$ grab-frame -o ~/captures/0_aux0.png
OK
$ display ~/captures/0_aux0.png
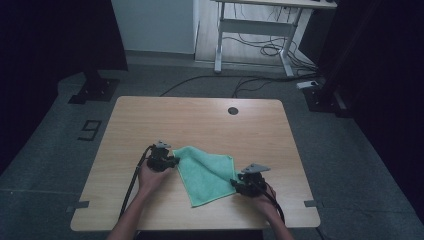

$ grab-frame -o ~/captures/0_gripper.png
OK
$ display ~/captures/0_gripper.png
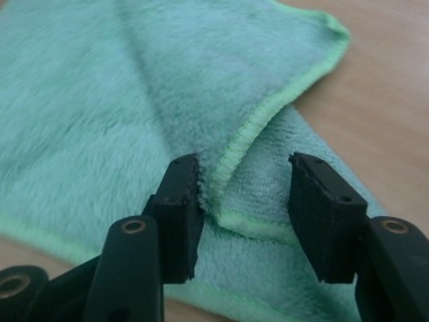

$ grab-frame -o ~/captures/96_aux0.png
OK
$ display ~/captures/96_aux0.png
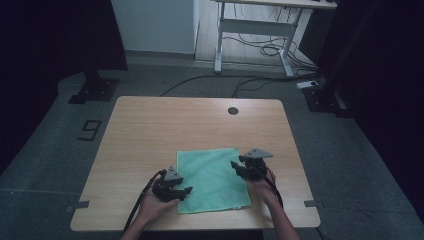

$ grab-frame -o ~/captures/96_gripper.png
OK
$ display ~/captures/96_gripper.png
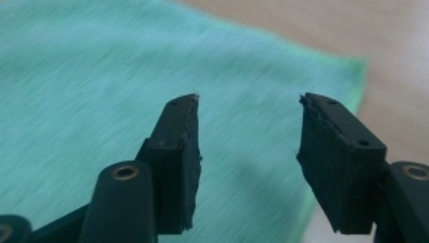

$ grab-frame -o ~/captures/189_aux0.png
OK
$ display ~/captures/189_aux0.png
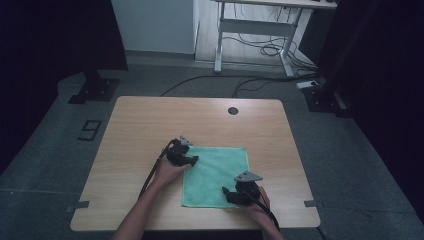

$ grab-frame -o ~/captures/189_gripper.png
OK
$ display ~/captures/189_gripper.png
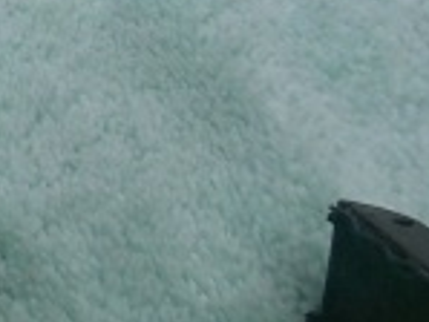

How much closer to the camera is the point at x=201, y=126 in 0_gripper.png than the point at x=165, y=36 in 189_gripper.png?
3.4 cm.

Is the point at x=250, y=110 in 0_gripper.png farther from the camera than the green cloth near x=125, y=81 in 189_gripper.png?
No.

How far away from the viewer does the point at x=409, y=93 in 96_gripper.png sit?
16.5 cm.

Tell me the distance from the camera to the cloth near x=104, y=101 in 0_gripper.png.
12.7 cm.

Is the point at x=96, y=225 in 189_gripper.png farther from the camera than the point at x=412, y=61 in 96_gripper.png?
No.

